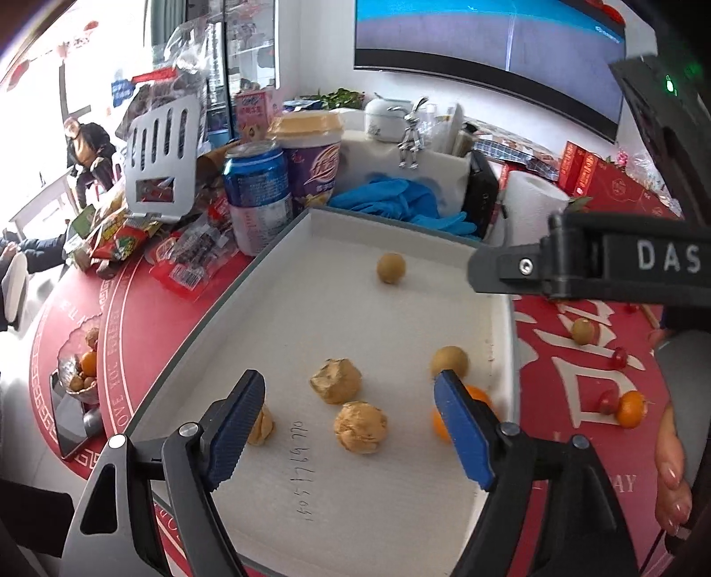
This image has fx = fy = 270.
**How far is the point at (342, 440) from where the picture was taken? Roughly is fine. Don't use digits.**
One hundred thirty-six millimetres

**what is distance of the tray near (285, 284) to the camera
Roughly is fine. Don't use digits.**
Two hundred thirty-nine millimetres

**In this picture, how far from the camera is the point at (145, 167)? Roughly is fine. Don't use digits.**
Two hundred twenty-four millimetres

**Is it the point at (409, 136) or the point at (271, 448) that's farther from the camera?**
The point at (409, 136)

**Is the separation between the point at (502, 366) and the camera under 400 millimetres? True or false?**
True

**Measure how much further back the point at (390, 393) is relative to the point at (245, 468). Roughly is fine. Don't use digits.**
Forty millimetres

**For the log: distance between the point at (409, 136) and the tray near (285, 284)? Roughly is fine. Don't use digits.**
Two hundred millimetres

